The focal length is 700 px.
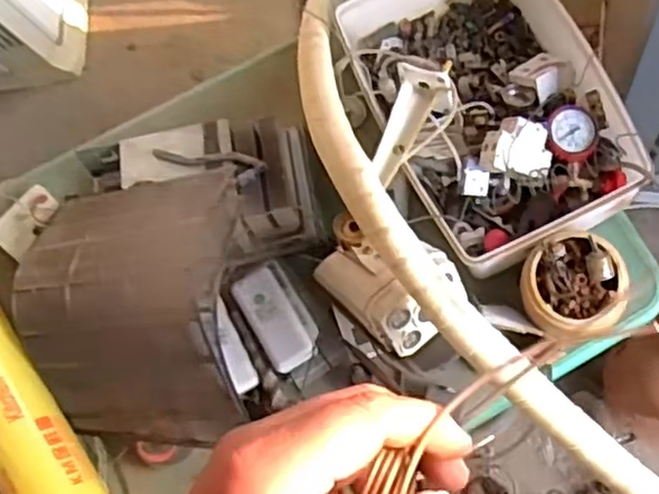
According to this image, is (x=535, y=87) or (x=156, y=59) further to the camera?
(x=156, y=59)

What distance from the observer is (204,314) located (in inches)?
28.96

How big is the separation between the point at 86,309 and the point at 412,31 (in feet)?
1.76

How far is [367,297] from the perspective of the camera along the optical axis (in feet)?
2.48

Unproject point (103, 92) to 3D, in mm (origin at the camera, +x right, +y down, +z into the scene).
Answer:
(-486, -343, 1768)

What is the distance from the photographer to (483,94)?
2.972 feet

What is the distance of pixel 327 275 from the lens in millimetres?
818

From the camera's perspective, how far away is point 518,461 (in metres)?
1.27

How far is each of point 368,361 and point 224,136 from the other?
0.34 m

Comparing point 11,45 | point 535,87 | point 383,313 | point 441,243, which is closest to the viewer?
point 383,313

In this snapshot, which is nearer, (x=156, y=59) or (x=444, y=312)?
(x=444, y=312)

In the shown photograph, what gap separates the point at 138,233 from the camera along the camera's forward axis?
0.82 m

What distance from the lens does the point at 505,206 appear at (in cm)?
85.1

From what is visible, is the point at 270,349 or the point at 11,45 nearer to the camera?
the point at 270,349

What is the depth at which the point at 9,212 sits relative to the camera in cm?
102.2

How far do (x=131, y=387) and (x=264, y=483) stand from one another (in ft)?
2.18

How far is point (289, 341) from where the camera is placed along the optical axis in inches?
34.66

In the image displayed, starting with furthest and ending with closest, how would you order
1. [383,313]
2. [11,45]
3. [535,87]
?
[11,45], [535,87], [383,313]

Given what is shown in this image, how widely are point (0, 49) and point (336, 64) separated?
3.503ft

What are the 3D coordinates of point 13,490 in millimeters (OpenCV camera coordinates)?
(-341, 275, 872)

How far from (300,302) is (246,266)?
3.26 inches

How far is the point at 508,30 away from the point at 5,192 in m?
0.70

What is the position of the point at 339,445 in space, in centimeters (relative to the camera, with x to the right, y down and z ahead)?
(0.4, 6.8, 24.2)
